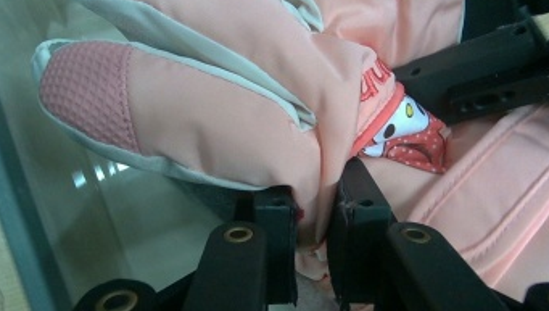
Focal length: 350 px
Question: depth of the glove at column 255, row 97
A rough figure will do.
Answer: 7 cm.

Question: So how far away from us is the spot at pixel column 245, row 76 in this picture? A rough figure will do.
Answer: 8 cm.

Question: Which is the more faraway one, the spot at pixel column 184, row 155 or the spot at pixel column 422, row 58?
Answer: The spot at pixel column 422, row 58.

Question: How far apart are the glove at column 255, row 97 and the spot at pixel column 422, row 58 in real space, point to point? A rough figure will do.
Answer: 5 cm.

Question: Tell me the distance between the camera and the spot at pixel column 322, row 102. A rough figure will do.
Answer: 8 cm.

